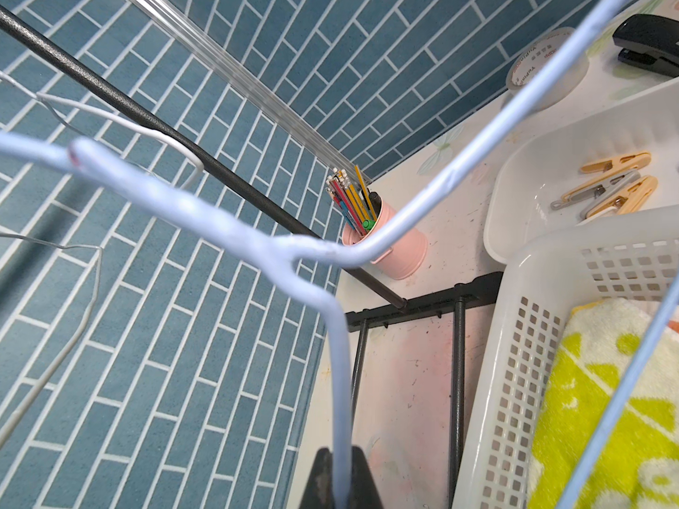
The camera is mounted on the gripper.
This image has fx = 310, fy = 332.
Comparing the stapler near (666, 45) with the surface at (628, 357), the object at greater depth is the stapler near (666, 45).
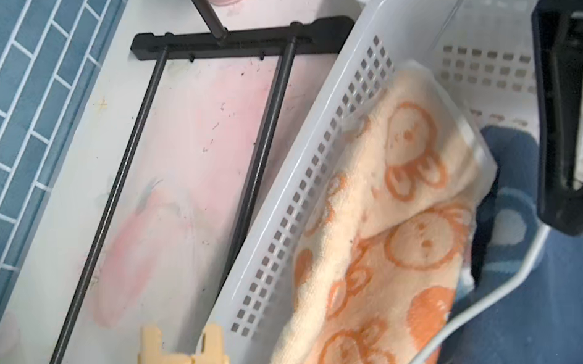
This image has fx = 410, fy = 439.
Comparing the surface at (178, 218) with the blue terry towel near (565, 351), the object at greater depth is the surface at (178, 218).
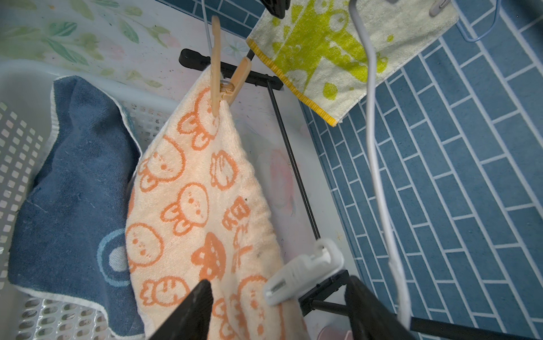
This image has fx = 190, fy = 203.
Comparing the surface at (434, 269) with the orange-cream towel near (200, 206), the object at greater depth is the surface at (434, 269).
